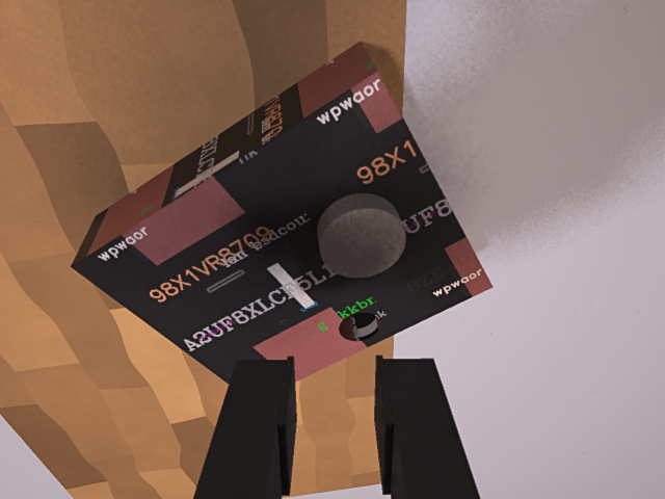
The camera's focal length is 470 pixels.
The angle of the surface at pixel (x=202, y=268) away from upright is 90 deg.
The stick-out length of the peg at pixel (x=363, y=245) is 0.009 m.
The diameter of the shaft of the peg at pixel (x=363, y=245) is 0.029 m.
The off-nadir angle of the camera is 39 deg.
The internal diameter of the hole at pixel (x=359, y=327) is 0.018 m.
